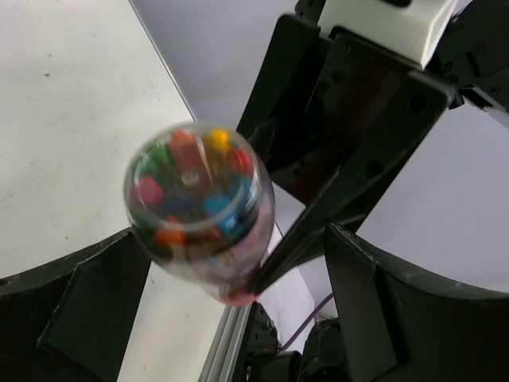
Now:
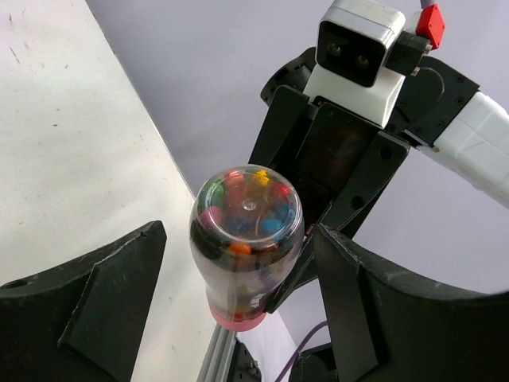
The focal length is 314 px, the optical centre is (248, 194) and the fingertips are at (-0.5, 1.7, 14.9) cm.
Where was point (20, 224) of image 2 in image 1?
[10, 196]
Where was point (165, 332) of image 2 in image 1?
[178, 300]
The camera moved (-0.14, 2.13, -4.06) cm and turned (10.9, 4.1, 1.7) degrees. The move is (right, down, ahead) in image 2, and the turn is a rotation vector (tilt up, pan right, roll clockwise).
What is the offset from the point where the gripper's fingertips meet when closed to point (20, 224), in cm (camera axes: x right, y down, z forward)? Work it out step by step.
Match in image 1: (10, 196)
Lens distortion: small
Without the rotation = (10, 196) rotated by (-10.9, -4.1, -1.7) degrees = (-32, 267)
Parallax in x = -32 - 20 = -52 px
Pixels from centre = -32 - 248 = -280 px
Depth = (focal length * move right - pixels from centre * move ahead) / parallax = (314 * (-0.14) - (-280) * (-4.06)) / (-52) = (-43.96 - 1136.8) / (-52) = -1180.76 / (-52) = 22.7 cm
Right of the camera ~ -16.8 cm
Down from the camera ~ 2.2 cm
From the fingertips = (right, down, depth) - fingertips = (-16.8, 2.2, 22.7) - (-0.5, 1.7, 14.9) = (-16.3, 0.5, 7.8) cm
Would closing now pinch that exact spot? no
